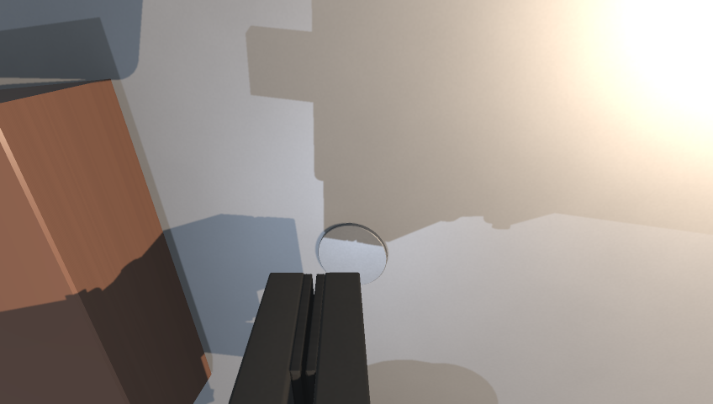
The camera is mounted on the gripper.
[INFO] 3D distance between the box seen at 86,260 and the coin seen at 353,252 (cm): 8
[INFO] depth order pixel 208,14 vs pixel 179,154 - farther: pixel 179,154
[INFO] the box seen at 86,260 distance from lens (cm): 12
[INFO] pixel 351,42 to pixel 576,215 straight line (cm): 8
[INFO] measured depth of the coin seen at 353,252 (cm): 13
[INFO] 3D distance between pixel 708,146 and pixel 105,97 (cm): 16
